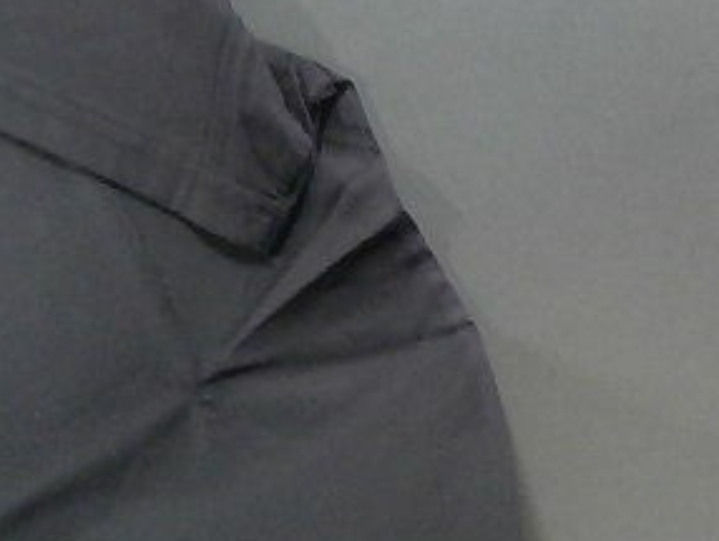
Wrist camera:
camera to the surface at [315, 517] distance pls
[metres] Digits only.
0.439
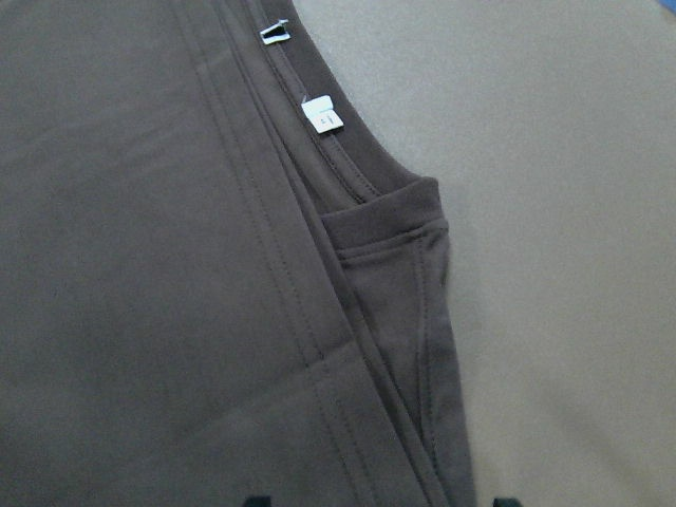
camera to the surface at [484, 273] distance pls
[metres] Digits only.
0.188
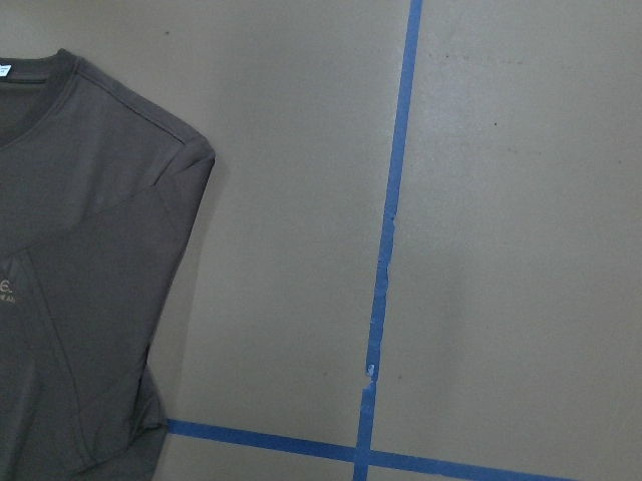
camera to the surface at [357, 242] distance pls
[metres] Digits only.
0.362
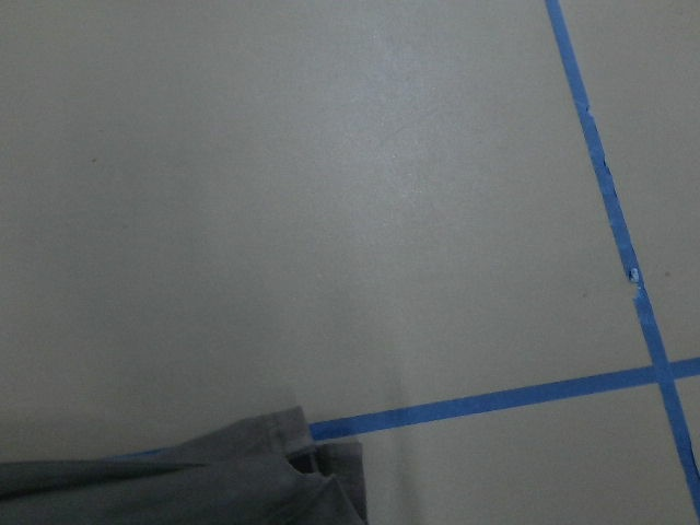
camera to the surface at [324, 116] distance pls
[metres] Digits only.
0.337
